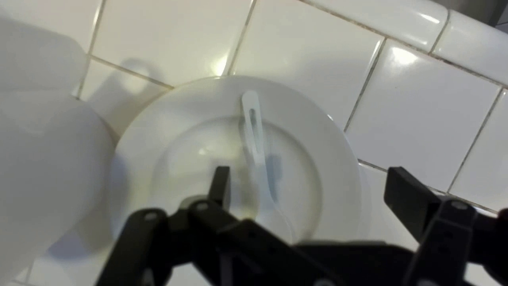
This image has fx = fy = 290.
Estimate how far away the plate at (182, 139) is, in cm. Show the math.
Physical size ≈ 19.7 cm
Edges: (114, 155), (356, 160)
Apparent size = √((356 − 114)² + (160 − 155)²) = 242 px
Distance = focal length × physical size ÷ apparent size = 290 × 19.7 ÷ 242 = 23.6 cm
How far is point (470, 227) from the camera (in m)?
0.10
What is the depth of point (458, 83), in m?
0.24
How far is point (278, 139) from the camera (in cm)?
24.5
